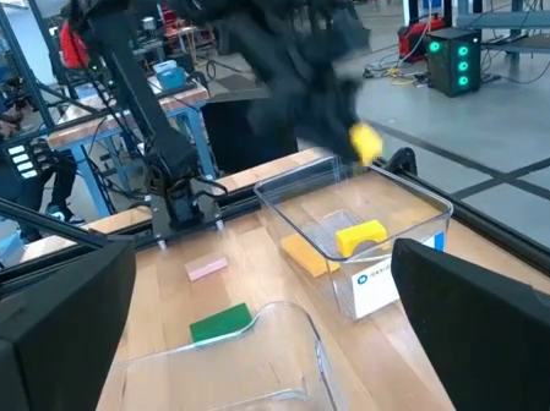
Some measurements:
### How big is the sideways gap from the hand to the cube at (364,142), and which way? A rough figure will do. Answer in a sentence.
My estimate is 13 cm right.

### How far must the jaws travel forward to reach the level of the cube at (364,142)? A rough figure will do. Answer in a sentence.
I'd say 32 cm.

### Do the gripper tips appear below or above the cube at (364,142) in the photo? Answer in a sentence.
The gripper tips appear below the cube at (364,142) in the photo.

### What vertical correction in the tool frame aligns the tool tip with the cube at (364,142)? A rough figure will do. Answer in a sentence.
Move the gripper 5 cm down.

